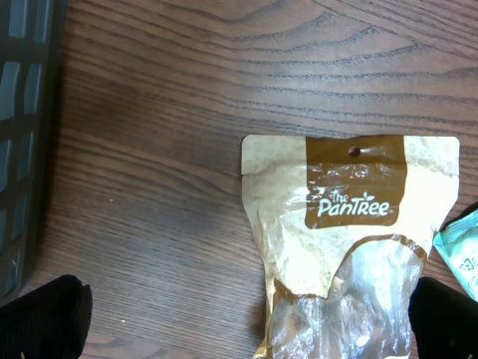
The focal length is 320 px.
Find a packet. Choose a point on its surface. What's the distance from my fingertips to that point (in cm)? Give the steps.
Where the fingertips would meet: at (236, 295), depth ≈ 9.5 cm
Packet: at (350, 198), depth ≈ 21.8 cm
Forward = object depth - fingertip depth = 21.8 - 9.5 = 12.3 cm
Right of the fingertips ≈ 7.5 cm
Down from the fingertips ≈ -2.1 cm
Distance = √(forward² + right² + down²) = √(12.3² + 7.5² + (-2.1)²) = 14.6 cm
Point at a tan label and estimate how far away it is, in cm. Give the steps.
Position in the image: (356, 166)
Edges: (354, 138), (356, 224)
Size in the image = √((356 - 354)² + (224 - 138)²) = 86 px
True size ≈ 5.9 cm
Depth = focal length · true size / size in the image = 320 · 5.9 / 86 = 22.0 cm
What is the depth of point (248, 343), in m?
0.272
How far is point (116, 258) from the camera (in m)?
0.249
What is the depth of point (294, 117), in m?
0.222
